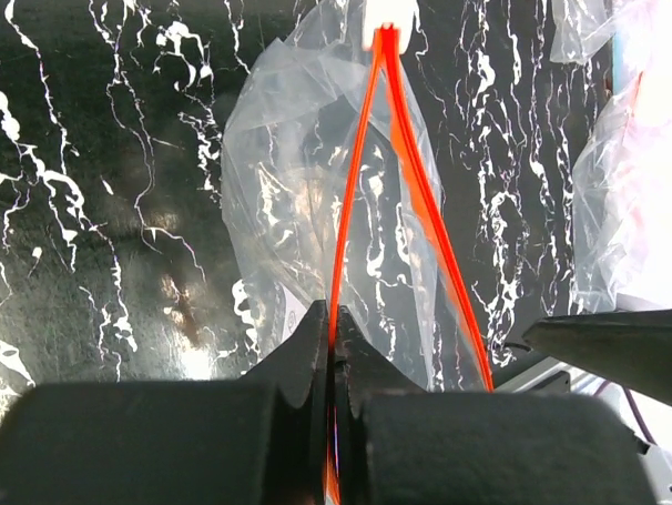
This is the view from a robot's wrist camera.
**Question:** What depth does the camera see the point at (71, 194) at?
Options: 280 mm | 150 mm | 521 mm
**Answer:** 280 mm

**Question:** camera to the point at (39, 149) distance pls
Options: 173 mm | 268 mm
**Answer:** 268 mm

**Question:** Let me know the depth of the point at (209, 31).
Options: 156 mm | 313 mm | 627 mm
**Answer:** 313 mm

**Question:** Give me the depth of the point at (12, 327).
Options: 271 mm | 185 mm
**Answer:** 271 mm

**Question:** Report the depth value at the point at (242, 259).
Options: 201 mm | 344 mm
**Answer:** 344 mm

